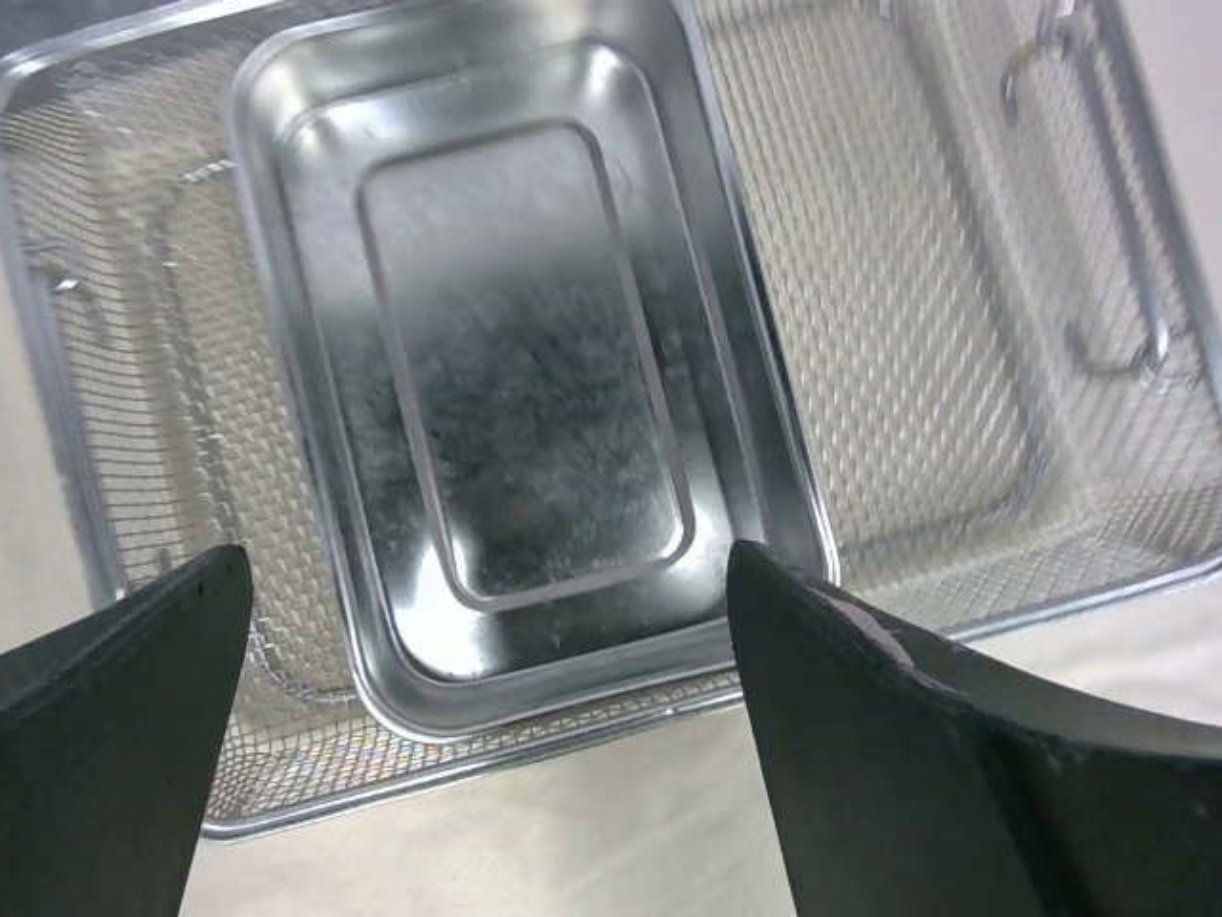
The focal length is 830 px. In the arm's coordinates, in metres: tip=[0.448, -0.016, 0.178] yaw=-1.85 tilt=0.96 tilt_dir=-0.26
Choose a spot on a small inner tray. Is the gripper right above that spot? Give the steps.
Small inner tray: at (547, 425)
Where the gripper would land: (501, 545)
Gap right in the image ~ 0.018 m
Gap up in the image ~ 0.044 m
Image right, in the arm's axes = (cos(yaw), sin(yaw)) = (cos(-1.85), sin(-1.85)) = (-0.276, -0.961)
Image up, in the arm's axes = (-sin(yaw), cos(yaw)) = (0.961, -0.276)
Move = gap right * image right + gap up * image up = 0.018 * (-0.276, -0.961) + 0.044 * (0.961, -0.276) = (0.037, -0.029) m
Target = tip + move = (0.448, -0.016) + (0.037, -0.029) = (0.485, -0.045) m
Distance to move = sqrt(0.037**2 + (-0.029)**2) = 0.047 m
Lined up (within 0.02 m)? 0.047 >= 0.02, so no
